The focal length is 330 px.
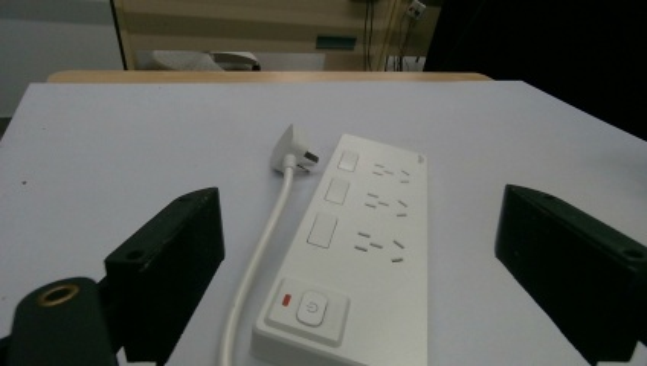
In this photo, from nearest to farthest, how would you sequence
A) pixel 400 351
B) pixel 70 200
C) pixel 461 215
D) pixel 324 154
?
pixel 400 351
pixel 70 200
pixel 461 215
pixel 324 154

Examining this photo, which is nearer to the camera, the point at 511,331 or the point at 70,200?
the point at 511,331

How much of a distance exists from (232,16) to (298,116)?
3.747 feet

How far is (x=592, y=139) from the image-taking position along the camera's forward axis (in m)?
0.493

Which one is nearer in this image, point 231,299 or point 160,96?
point 231,299

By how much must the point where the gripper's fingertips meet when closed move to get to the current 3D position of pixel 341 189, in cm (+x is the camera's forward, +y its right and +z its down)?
(13.5, 0.3, -0.1)

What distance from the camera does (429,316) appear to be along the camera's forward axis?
0.661ft

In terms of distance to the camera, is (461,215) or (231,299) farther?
(461,215)

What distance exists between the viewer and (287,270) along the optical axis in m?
0.183

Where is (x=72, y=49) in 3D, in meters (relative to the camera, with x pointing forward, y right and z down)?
(1.140, -0.869, -0.463)

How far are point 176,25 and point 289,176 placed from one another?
1292 millimetres

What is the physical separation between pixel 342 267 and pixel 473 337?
0.089 metres

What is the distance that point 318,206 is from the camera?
229mm

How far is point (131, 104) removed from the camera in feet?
1.136

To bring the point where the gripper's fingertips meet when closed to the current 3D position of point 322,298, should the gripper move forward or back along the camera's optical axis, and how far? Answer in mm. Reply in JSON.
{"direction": "forward", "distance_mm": 57}

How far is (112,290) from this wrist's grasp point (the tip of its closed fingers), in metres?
0.073

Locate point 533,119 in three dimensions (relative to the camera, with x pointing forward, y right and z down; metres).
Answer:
(0.519, 0.334, -0.099)

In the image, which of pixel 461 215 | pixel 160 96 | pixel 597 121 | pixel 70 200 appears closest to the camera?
pixel 70 200

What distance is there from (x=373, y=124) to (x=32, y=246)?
0.332 m

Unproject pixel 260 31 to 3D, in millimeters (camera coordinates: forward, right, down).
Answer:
(1384, -260, -636)

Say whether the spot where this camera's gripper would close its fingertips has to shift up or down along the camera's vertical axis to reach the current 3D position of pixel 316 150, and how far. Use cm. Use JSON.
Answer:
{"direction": "up", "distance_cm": 3.9}

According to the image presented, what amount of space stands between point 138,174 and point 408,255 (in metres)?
0.213

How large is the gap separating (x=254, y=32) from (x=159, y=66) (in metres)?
0.606

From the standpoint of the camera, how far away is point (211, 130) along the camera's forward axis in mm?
331

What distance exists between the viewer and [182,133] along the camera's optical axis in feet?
1.046

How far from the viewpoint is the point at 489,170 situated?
36.1 centimetres

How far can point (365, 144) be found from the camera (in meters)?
0.309
